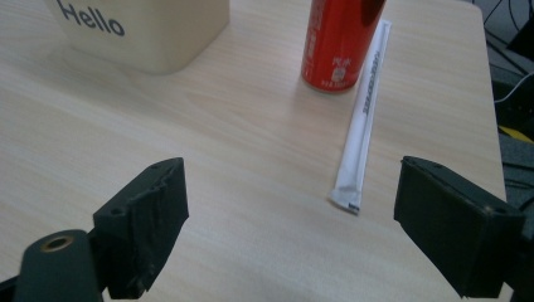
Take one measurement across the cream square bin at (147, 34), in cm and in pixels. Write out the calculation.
Physical span ~ 14.6 cm
Edge pixels: (68, 37), (214, 37)
Span in pixels = 214 - 68 = 146 px
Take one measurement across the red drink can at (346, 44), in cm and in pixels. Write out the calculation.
Physical span ~ 5.4 cm
Edge pixels: (306, 38), (368, 48)
Span in pixels = sqrt((368 - 306)**2 + (48 - 38)**2) = 63 px
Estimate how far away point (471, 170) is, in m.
0.220
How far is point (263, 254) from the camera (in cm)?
17.6
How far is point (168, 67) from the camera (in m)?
0.266
